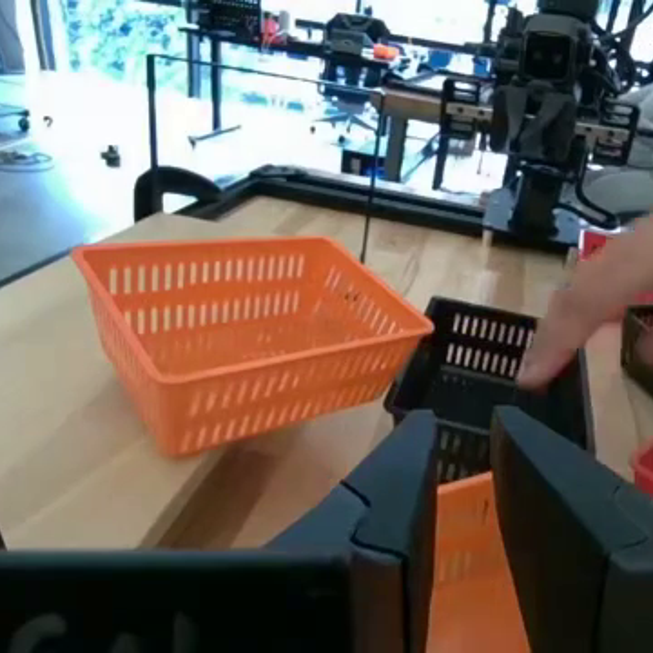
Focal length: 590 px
What's the horizontal offset of the orange basket @ x=260, y=336 from the tool tip in this view?
Options: left 0.119 metres | right 0.119 metres
left 0.119 metres
What's the z-distance of the black basket @ x=458, y=381 from the camera?
Options: 0.963 metres | 0.460 metres | 2.020 metres | 0.219 metres
0.460 metres
Please report the distance between the lens and the orange basket @ x=260, y=336.
Options: 1.514 metres | 0.806 metres | 0.429 metres
0.429 metres
